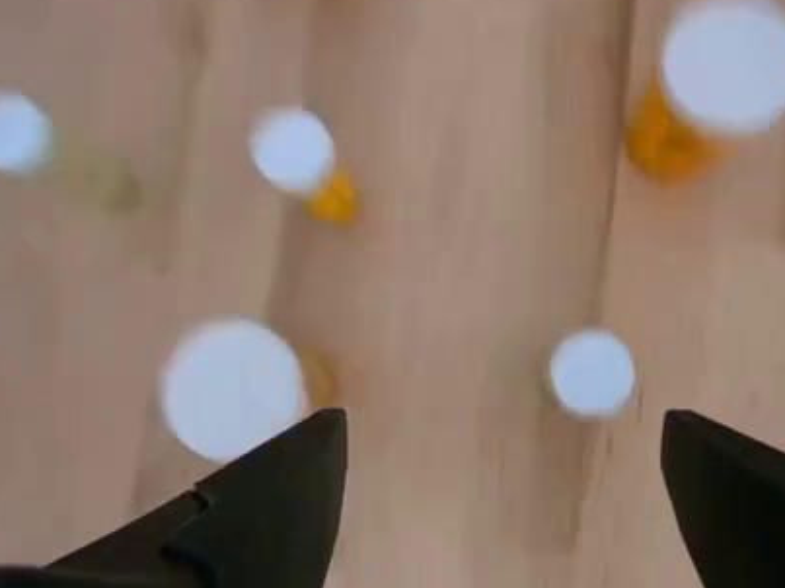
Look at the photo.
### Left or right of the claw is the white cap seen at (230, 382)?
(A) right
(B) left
B

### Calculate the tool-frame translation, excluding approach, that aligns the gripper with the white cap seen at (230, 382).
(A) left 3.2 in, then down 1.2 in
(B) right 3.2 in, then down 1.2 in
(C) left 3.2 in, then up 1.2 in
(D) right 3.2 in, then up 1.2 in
A

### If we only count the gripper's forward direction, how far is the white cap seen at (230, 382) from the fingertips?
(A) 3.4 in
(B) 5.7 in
A

